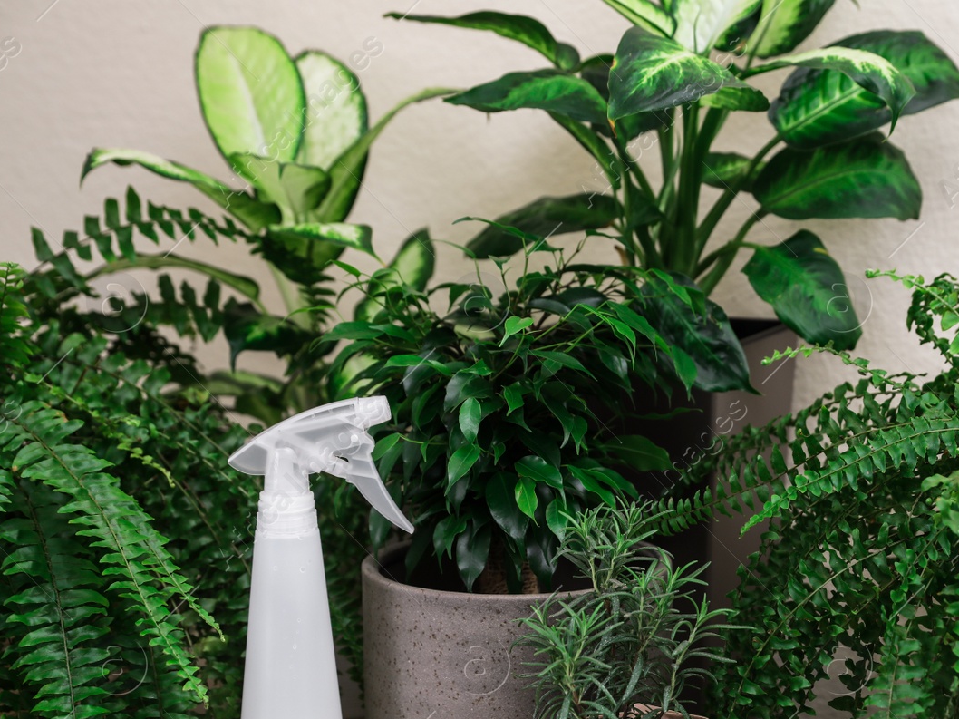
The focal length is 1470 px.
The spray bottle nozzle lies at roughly 83.5 centimeters from the camera.
